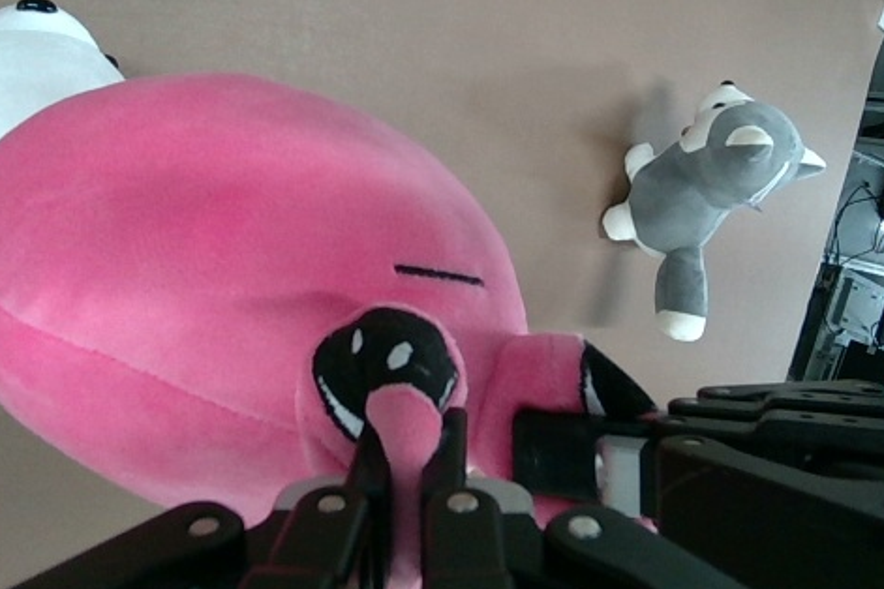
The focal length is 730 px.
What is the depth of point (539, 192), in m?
0.723
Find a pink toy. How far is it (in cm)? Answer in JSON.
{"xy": [211, 274], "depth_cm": 16.8}
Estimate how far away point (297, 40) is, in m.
0.539
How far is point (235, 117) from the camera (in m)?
0.193
